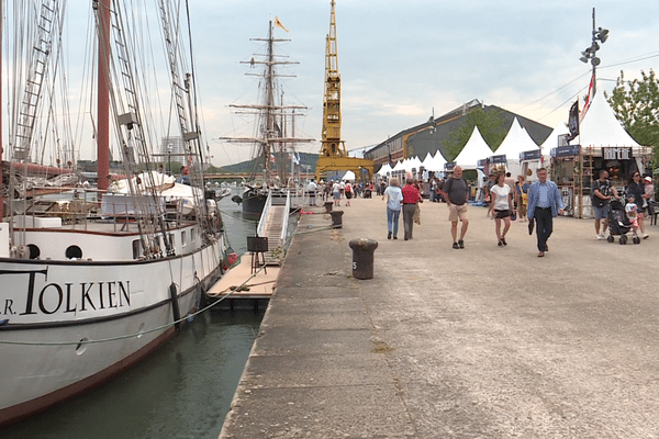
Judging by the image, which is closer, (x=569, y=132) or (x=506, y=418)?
(x=506, y=418)

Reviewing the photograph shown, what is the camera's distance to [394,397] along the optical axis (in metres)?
4.55

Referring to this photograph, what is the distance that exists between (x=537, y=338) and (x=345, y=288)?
370 cm

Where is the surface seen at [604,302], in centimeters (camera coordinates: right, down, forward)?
(346, 104, 756)

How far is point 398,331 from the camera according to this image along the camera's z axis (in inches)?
256

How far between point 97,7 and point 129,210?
499 centimetres

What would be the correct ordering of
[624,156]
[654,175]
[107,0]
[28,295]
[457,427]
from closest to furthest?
[457,427] → [28,295] → [107,0] → [624,156] → [654,175]

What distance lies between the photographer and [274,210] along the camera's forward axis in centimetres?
2811

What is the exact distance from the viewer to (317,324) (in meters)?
7.02

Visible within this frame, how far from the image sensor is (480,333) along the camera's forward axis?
631 centimetres

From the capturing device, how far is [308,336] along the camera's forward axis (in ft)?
21.3

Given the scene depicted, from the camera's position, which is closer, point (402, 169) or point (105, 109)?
point (105, 109)

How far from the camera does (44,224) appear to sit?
934cm

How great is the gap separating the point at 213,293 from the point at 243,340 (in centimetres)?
205

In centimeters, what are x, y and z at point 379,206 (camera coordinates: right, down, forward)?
(300, -76, 3609)

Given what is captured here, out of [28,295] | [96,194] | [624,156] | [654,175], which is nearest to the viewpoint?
[28,295]

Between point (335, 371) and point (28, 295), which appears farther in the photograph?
point (28, 295)

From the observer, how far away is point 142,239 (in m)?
9.50

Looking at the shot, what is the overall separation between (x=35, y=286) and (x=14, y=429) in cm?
167

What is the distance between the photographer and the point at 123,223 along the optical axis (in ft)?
40.2

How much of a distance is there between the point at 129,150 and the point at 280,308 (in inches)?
177

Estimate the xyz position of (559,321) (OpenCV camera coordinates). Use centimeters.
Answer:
(256, 113, 670)

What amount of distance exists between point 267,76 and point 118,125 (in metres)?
60.8
